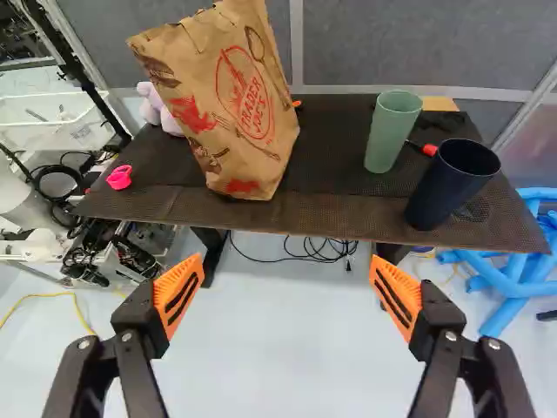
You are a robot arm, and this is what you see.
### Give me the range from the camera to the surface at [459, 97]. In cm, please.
77.8

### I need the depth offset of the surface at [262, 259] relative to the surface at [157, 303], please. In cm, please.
103.6

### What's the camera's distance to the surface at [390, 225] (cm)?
46.1

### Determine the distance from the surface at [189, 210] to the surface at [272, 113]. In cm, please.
33.4

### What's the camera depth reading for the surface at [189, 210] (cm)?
51.9

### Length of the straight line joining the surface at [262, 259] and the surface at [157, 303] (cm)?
105.3

